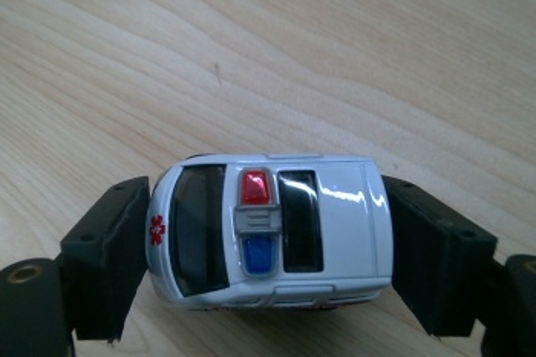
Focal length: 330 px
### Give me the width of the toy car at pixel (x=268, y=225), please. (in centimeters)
Maybe 3.3 cm.

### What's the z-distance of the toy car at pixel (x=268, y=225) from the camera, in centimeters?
The camera is 7.1 cm from the toy car at pixel (x=268, y=225).

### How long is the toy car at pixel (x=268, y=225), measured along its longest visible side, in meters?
Roughly 0.056 m at its longest.

